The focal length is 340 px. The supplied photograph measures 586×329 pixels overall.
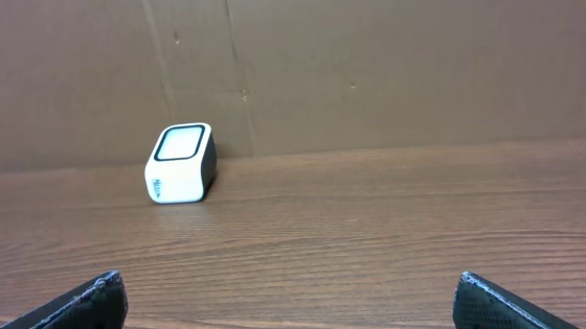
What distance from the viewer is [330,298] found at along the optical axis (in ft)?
1.043

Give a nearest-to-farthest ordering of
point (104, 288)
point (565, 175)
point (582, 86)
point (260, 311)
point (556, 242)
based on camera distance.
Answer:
1. point (104, 288)
2. point (260, 311)
3. point (556, 242)
4. point (565, 175)
5. point (582, 86)

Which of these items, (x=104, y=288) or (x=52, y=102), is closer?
(x=104, y=288)

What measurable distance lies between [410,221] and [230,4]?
430mm

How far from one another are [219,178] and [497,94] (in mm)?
478

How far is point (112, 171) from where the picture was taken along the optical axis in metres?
0.662

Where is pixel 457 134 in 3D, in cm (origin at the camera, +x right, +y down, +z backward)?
(28.4, -5.2, -58.6)

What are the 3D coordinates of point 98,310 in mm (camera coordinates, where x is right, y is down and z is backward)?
(-48, 36, -82)

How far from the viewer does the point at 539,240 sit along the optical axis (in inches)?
13.93

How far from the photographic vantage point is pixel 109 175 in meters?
0.648

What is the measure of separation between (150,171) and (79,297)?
459 mm

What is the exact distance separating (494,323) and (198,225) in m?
0.419

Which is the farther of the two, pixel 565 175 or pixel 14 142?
pixel 14 142

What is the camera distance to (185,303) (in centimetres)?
33.1

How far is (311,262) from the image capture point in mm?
364

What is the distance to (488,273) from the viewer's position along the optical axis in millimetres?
322

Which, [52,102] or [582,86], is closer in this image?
[582,86]

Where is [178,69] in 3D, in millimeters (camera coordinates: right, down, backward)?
(-204, -170, -602)

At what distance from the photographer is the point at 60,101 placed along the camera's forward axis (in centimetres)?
66.0

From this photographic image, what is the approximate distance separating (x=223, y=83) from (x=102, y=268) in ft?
1.161

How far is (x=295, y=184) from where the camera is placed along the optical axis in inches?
20.79

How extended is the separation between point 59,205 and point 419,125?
62.4cm

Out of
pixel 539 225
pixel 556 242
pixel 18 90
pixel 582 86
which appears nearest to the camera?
pixel 556 242
